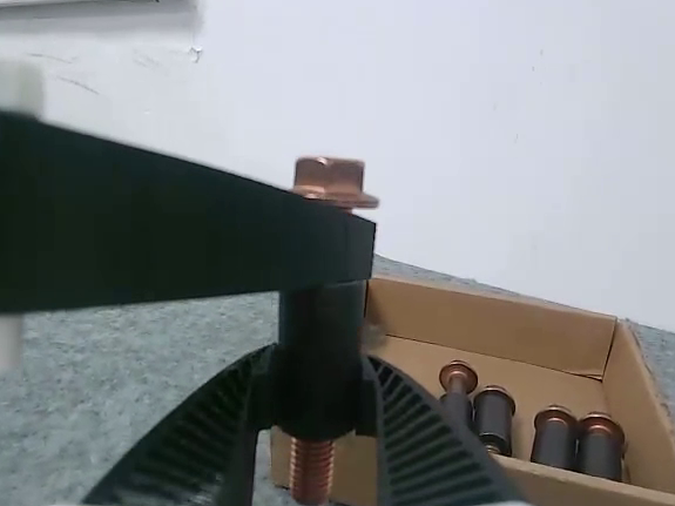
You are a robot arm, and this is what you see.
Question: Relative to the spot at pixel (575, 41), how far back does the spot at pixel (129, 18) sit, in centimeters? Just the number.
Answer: 19.2

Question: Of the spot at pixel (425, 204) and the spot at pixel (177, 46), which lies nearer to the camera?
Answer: spot at pixel (425, 204)

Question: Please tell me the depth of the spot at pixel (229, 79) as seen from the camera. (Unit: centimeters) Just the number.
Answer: 54.5

